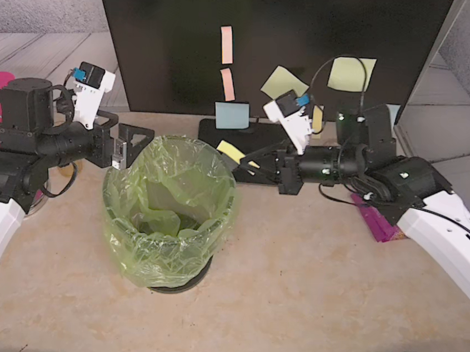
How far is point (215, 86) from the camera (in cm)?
89.1
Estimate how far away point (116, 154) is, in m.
0.62
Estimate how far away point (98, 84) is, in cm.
61.0
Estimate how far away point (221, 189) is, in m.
0.79
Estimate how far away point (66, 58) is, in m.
1.14
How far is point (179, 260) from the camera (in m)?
0.68
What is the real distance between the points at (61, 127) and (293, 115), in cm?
33.5
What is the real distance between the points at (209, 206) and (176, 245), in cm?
20.0
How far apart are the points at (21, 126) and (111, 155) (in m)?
0.14
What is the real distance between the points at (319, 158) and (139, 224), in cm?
45.3
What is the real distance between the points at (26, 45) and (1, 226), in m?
0.76
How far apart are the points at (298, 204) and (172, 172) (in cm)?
38.0
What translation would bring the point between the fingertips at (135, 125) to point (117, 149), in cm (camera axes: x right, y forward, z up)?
-1.7, -8.7, -3.7
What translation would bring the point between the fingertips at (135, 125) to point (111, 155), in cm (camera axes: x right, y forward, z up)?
-2.7, -8.1, -4.7
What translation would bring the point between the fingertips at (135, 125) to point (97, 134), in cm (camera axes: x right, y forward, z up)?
-4.5, -9.6, -1.6
